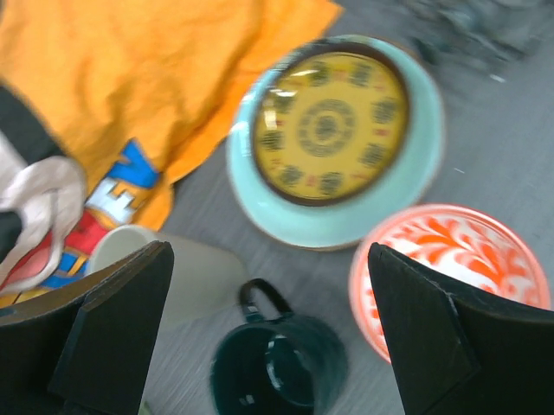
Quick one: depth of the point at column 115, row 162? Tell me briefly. The point at column 115, row 162 has a depth from the camera of 385 millimeters.
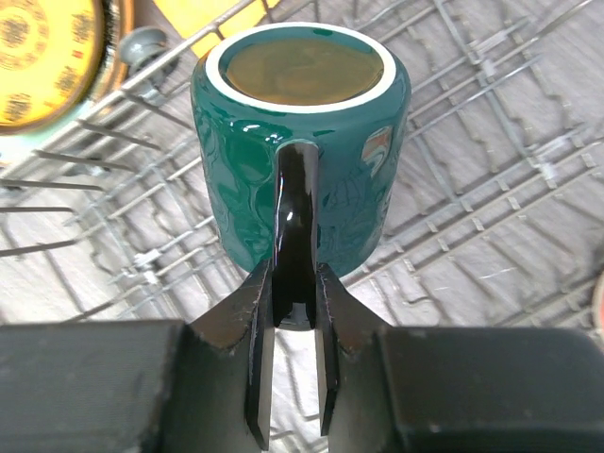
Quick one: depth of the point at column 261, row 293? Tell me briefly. The point at column 261, row 293 has a depth from the camera of 106 millimeters.
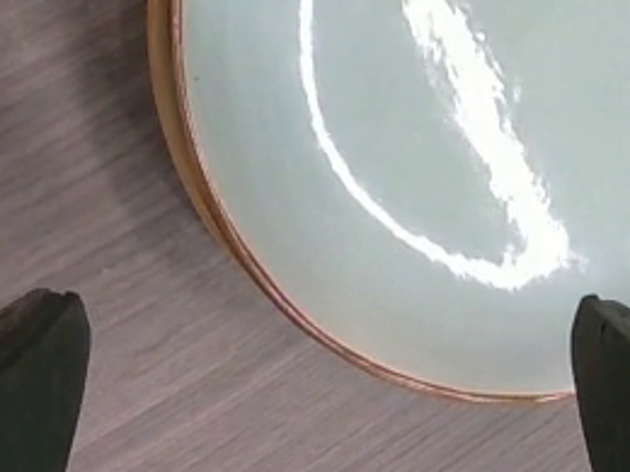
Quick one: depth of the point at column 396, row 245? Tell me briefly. The point at column 396, row 245 has a depth from the camera of 233 millimeters.
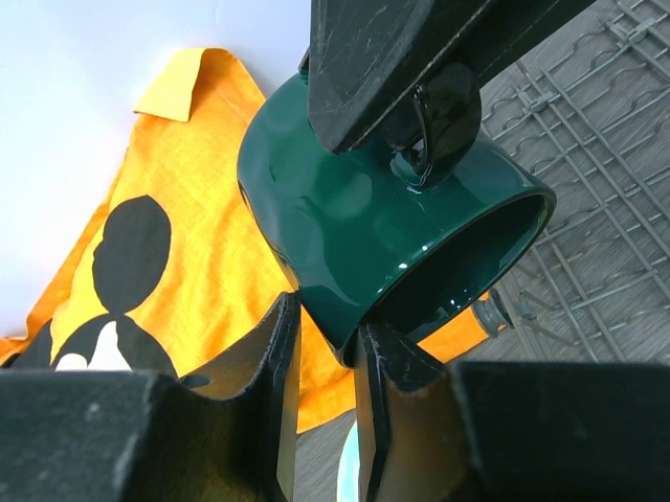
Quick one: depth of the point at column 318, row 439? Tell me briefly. The point at column 318, row 439 has a depth from the camera of 437 millimeters.
